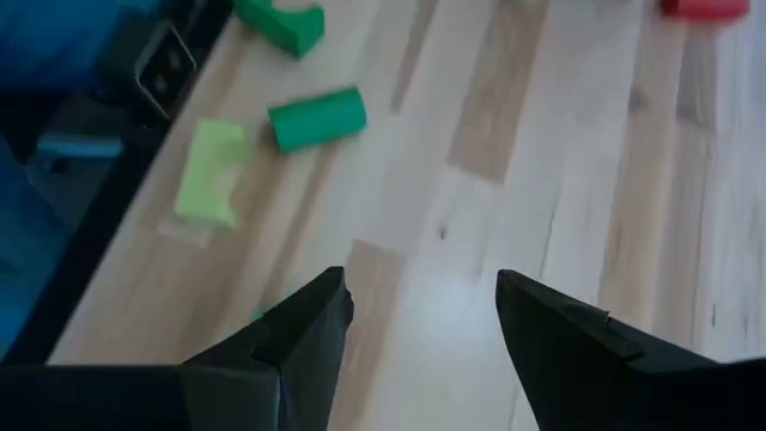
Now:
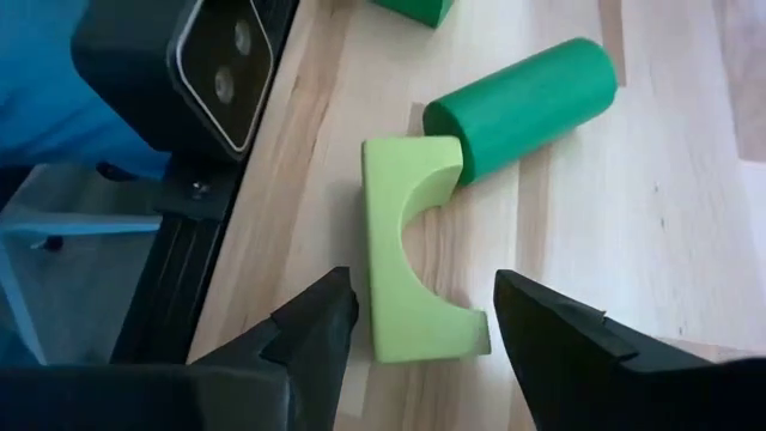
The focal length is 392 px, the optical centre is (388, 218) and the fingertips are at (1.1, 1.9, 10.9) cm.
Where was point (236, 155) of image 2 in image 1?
[166, 118]
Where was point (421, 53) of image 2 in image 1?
[286, 75]
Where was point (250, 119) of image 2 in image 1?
[174, 101]
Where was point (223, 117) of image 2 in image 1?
[159, 100]
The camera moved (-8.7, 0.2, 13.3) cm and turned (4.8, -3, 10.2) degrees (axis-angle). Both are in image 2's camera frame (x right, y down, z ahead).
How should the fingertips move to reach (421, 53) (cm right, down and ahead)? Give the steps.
In image 1: (286, 75)
Lens distortion: small
Corrected for the turn = (286, 75) rotated by (-4.8, 3, -10.2) degrees = (290, 130)
Parallax in x = 290 - 421 = -131 px
Pixels from centre = 290 - 388 = -98 px
Depth = (focal length * move right - pixels from centre * move ahead) / parallax = (392 * (-8.7) - (-98) * 13.3) / (-131) = (-3410.4 - (-1303.4)) / (-131) = -2107 / (-131) = 16.1 cm
Right of the camera = (x - centre x) * depth / focal length = (421 - 388) * 16.1 / 392 = 1.4 cm
Down from the camera = (y - centre y) * depth / focal length = (53 - 218) * 16.1 / 392 = -6.8 cm
From the fingertips = (right, down, depth) - fingertips = (1.4, -6.8, 16.1) - (1.1, 1.9, 10.9) = (0.3, -8.7, 5.2) cm
Between the fingers? no
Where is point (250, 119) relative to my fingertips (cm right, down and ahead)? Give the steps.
In image 1: (174, 101)
Lens distortion: small
Corrected for the turn = (174, 101) rotated by (-4.8, 3, -10.2) degrees = (190, 174)
Parallax in x = 190 - 250 = -60 px
Pixels from centre = 190 - 388 = -198 px
Depth = (focal length * move right - pixels from centre * move ahead) / parallax = (392 * (-8.7) - (-198) * 13.3) / (-60) = (-3410.4 - (-2633.4)) / (-60) = -777 / (-60) = 12.9 cm
Right of the camera = (x - centre x) * depth / focal length = (250 - 388) * 12.9 / 392 = -4.5 cm
Down from the camera = (y - centre y) * depth / focal length = (119 - 218) * 12.9 / 392 = -3.3 cm
From the fingertips = (right, down, depth) - fingertips = (-4.5, -3.3, 12.9) - (1.1, 1.9, 10.9) = (-5.6, -5.2, 2.0) cm
Between the fingers? no
